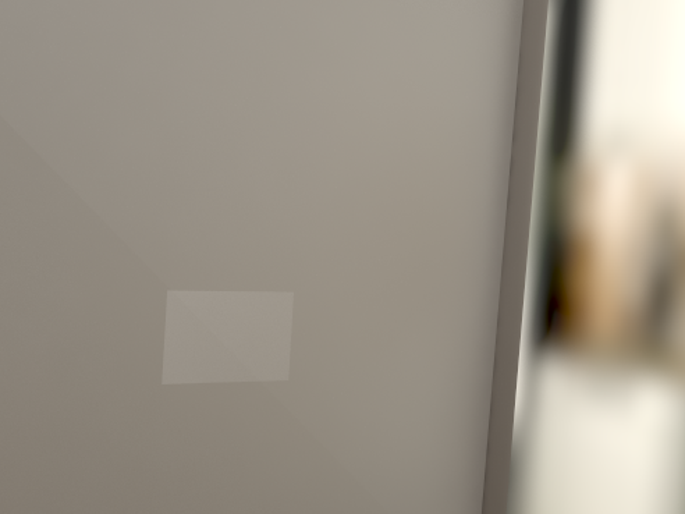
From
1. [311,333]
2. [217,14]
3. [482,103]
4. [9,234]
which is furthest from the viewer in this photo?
[482,103]

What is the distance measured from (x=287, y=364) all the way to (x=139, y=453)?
59 centimetres

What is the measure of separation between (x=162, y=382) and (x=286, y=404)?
0.47 meters

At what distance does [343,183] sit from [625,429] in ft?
3.98

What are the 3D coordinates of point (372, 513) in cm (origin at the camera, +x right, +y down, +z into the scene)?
(10, 90, 437)

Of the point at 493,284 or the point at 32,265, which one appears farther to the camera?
the point at 493,284

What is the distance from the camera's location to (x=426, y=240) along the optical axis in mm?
4412

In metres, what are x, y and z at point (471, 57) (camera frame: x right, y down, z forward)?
(0.46, -0.71, 4.46)

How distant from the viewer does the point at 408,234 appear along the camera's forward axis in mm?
4364

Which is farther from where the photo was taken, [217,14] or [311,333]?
[311,333]

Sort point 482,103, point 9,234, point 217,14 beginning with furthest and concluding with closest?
point 482,103 > point 217,14 > point 9,234

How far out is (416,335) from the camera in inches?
174

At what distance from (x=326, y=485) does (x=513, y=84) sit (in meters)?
1.60

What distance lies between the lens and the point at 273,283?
13.4 feet

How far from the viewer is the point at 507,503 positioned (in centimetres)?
449

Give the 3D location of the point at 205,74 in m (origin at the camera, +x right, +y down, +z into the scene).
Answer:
(-0.44, -0.58, 3.89)

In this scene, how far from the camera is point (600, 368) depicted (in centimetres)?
414

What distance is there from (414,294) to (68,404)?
4.32 feet

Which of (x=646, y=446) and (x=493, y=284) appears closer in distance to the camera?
(x=646, y=446)

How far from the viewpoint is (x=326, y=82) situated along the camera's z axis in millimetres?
4139

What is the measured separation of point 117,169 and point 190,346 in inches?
24.3

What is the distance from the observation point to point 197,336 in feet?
12.9

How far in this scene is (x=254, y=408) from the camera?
160 inches
